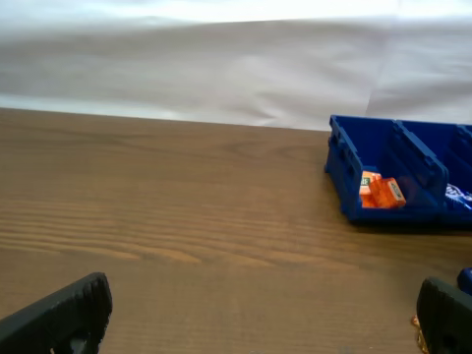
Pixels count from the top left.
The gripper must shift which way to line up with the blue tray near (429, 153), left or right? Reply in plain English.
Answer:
Right, I think.
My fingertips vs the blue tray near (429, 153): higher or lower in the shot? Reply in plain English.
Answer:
The fingertips are lower in the shot.
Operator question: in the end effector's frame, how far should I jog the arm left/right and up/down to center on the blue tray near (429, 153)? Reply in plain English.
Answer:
Go 187 millimeters to the right and 71 millimeters down.
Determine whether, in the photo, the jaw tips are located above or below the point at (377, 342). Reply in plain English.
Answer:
The jaw tips appear above the point at (377, 342) in the photo.
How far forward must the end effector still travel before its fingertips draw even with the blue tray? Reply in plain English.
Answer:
296 millimeters in the pointing direction.
